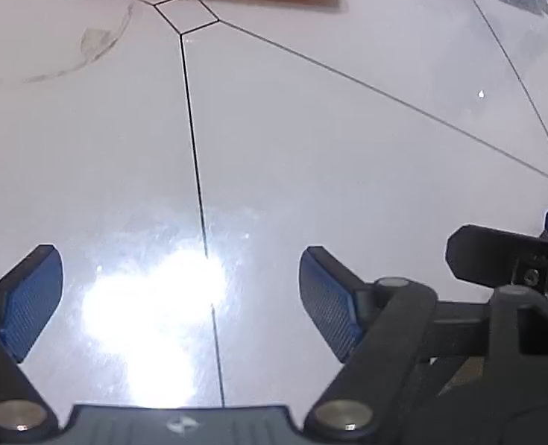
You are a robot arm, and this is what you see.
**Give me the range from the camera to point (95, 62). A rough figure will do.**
approx. 17 inches

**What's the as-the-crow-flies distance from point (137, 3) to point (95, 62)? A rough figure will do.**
approx. 3 inches

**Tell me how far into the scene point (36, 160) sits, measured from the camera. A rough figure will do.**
approx. 15 inches

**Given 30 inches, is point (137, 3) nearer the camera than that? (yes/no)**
yes

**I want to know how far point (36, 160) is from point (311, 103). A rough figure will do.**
approx. 9 inches

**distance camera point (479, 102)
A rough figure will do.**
approx. 21 inches

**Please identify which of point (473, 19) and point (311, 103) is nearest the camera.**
point (311, 103)

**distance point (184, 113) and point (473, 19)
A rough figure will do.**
approx. 16 inches

